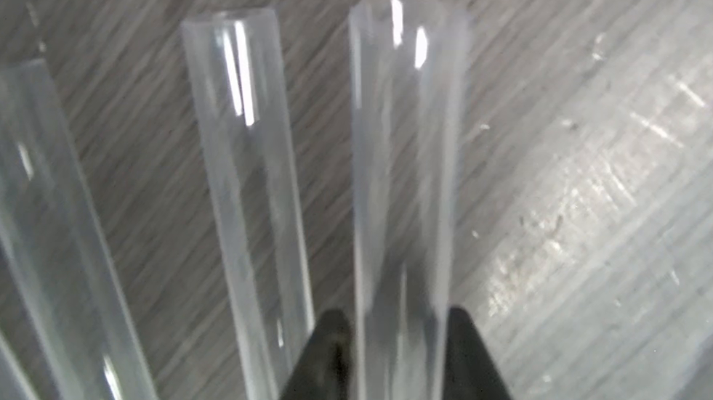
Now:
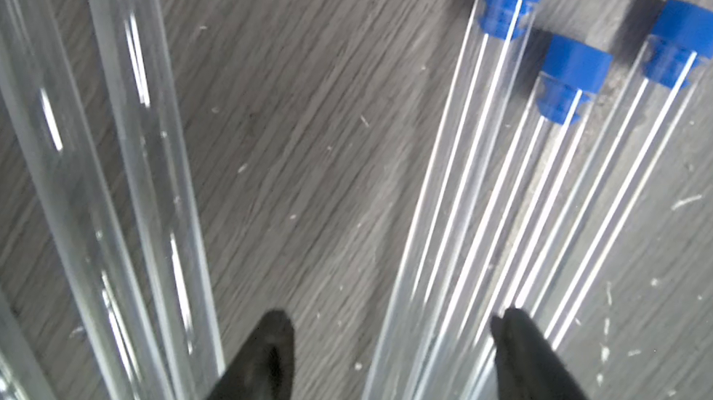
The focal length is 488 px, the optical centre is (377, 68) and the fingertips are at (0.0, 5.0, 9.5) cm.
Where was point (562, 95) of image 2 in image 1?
out of view
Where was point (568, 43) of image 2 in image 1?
out of view
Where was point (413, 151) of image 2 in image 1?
out of view
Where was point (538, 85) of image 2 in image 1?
out of view
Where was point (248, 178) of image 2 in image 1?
[501, 324]
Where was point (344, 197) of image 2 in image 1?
[620, 367]
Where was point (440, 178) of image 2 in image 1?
out of view
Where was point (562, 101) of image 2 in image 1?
out of view
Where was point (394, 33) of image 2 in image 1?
out of view
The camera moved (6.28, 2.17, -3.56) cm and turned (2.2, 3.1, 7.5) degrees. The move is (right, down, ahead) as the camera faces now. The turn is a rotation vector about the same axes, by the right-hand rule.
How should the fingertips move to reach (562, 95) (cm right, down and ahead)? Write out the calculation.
In image 1: out of view, so can't triangulate
Estimated depth ~ 12.7 cm
Right of the camera = (x - centre x) * depth / focal length = (562 - 377) * 12.7 / 488 = 4.8 cm
Down from the camera = (y - centre y) * depth / focal length = (95 - 68) * 12.7 / 488 = 0.7 cm
From the fingertips = (right, down, depth) - fingertips = (4.8, 0.7, 12.7) - (0.0, 5.0, 9.5) = (4.8, -4.3, 3.2) cm
Would closing now pinch that exact spot? no
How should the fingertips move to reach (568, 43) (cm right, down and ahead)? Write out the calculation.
In image 1: out of view, so can't triangulate
Estimated depth ~ 12.4 cm
Right of the camera = (x - centre x) * depth / focal length = (568 - 377) * 12.4 / 488 = 4.9 cm
Down from the camera = (y - centre y) * depth / focal length = (43 - 68) * 12.4 / 488 = -0.6 cm
From the fingertips = (right, down, depth) - fingertips = (4.9, -0.6, 12.4) - (0.0, 5.0, 9.5) = (4.9, -5.6, 2.9) cm
Would closing now pinch that exact spot? no
